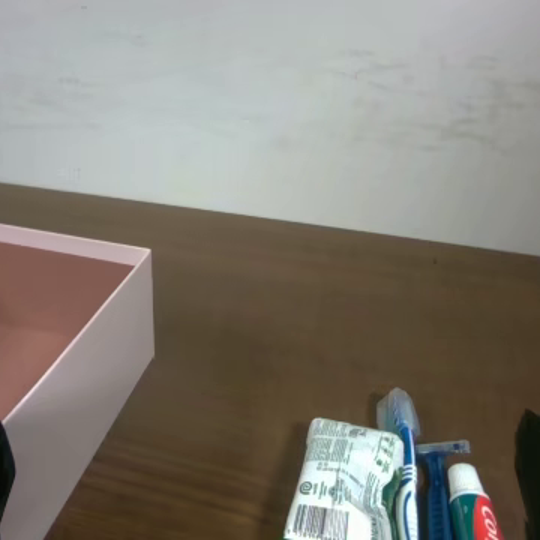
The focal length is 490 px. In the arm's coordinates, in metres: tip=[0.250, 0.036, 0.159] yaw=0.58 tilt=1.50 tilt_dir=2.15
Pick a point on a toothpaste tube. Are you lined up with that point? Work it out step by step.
Toothpaste tube: pixel (470, 504)
Going straight down, the gripper lands: below the image
Gap right in the image ≈ 0.130 m
Gap up in the image ≈ 0.099 m
Image right, in the arm's axes = (cos(yaw), sin(yaw)) = (cos(0.58), sin(0.58)) = (0.836, 0.548)
Image up, in the arm's axes = (-sin(yaw), cos(yaw)) = (-0.548, 0.836)
Move = gap right × image right + gap up × image up = 0.130 × (0.836, 0.548) + 0.099 × (-0.548, 0.836) = (0.054, 0.154) m
Target = tip + move = (0.250, 0.036) + (0.054, 0.154) = (0.304, 0.190) m
Length of the move = √(0.054² + 0.154²) = 0.163 m
Lined up (within 0.02 m)? 0.163 ≥ 0.02, so no
